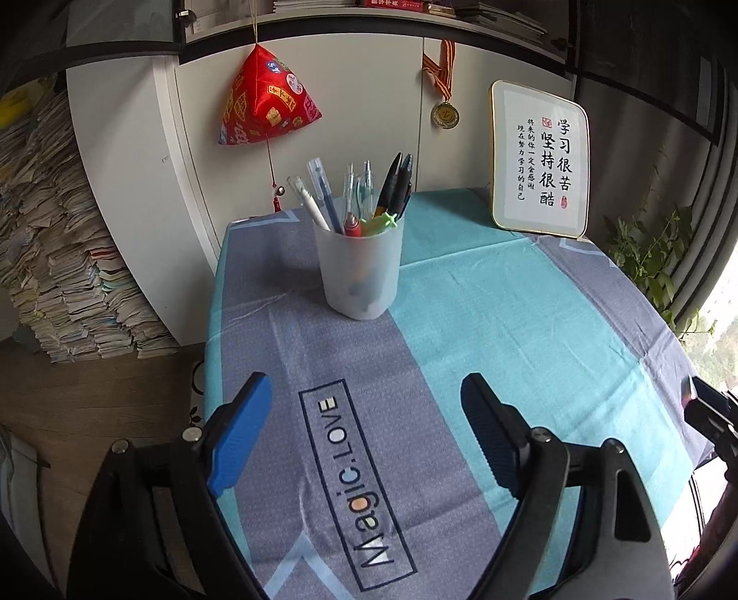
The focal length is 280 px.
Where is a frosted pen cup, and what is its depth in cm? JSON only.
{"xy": [360, 269], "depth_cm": 22.3}
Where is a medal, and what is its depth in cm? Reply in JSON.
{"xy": [444, 115], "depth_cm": 53.3}
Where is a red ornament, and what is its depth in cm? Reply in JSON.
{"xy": [267, 103], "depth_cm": 32.7}
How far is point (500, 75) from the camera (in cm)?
47.9
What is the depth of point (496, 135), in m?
0.327
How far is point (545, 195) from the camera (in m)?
0.355
